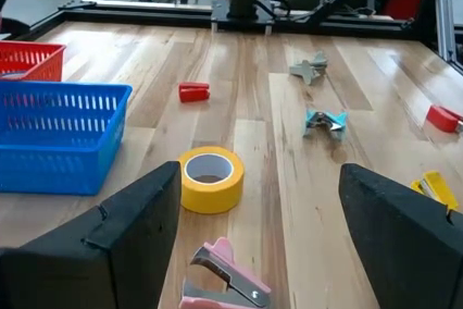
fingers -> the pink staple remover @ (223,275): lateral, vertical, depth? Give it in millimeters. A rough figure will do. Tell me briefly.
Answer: Move 15 mm left, 117 mm down and 87 mm forward.
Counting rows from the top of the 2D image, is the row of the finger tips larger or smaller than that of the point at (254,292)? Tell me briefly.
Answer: The row number is smaller for the finger tips.
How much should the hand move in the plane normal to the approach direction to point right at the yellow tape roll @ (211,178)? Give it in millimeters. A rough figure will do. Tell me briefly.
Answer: You'd move 28 mm left and 100 mm down.
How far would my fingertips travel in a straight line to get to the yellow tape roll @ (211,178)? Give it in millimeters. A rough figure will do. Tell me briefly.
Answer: roughly 213 mm
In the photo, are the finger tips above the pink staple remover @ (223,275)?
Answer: Yes.
